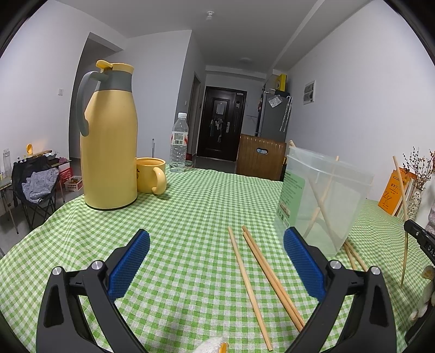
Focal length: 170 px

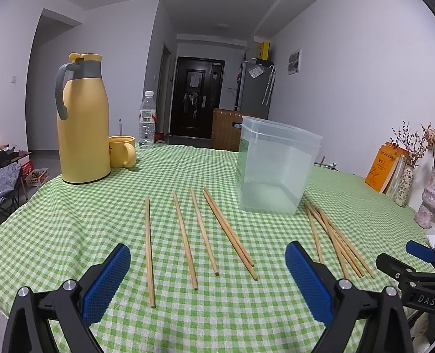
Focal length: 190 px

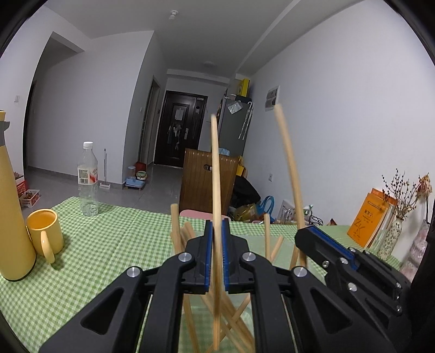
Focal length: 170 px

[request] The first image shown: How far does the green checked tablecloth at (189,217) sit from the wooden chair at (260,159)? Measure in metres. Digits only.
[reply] 1.09
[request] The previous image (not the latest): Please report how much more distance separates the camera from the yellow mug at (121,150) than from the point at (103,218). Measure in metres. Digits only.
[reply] 0.20
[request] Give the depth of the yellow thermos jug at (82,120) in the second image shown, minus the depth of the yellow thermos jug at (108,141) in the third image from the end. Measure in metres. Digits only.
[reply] 0.07
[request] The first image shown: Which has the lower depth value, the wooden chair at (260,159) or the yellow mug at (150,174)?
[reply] yellow mug
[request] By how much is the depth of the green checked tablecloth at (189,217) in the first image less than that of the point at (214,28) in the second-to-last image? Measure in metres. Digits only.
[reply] 2.88
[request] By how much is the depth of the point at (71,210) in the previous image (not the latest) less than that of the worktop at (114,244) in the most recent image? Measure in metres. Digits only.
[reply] 0.06
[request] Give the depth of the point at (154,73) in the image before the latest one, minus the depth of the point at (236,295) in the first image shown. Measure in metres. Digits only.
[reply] 2.62
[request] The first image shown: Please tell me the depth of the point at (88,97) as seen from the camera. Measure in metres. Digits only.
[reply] 2.39
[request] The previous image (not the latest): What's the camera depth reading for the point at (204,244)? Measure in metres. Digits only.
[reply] 0.27
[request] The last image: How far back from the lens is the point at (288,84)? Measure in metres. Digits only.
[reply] 1.59
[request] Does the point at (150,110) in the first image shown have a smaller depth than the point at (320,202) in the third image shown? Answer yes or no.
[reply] no
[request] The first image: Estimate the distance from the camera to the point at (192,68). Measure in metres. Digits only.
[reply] 2.70
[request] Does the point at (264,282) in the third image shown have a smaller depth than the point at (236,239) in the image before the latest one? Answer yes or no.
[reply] yes
